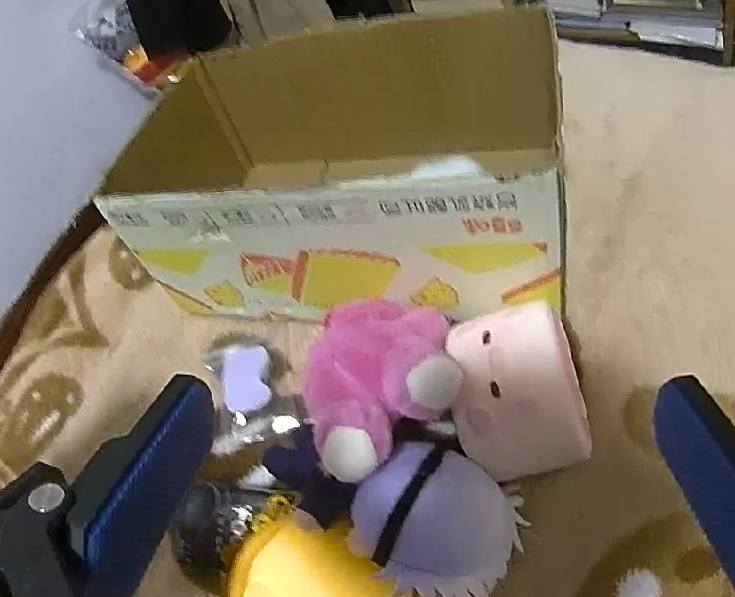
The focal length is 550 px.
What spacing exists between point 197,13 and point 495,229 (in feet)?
3.165

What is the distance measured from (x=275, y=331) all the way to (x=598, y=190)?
22.2 centimetres

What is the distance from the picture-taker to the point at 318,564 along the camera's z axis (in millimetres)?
208

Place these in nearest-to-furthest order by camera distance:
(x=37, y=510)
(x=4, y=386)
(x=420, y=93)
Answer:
1. (x=37, y=510)
2. (x=420, y=93)
3. (x=4, y=386)

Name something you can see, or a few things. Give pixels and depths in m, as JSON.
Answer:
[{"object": "pale pink cylinder plush", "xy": [527, 393], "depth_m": 0.214}, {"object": "lavender plush", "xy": [437, 524], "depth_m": 0.194}]

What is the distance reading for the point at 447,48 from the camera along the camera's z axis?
0.303 m

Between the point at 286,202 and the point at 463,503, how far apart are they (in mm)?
144

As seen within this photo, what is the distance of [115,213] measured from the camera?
275 millimetres

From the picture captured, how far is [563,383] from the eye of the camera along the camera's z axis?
0.694ft

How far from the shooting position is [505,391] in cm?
21.8

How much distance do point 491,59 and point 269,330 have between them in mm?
213

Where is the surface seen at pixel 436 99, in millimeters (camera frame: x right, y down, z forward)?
(44, -128, 337)

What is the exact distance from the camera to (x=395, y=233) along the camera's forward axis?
239 millimetres

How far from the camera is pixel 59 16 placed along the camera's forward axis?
3.041 feet

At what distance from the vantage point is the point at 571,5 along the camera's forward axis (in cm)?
89.7

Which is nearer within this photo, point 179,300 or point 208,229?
point 208,229

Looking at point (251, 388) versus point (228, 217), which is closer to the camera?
point (228, 217)

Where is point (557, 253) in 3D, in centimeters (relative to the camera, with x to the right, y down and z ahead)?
(8.4, -1.9, 23.1)
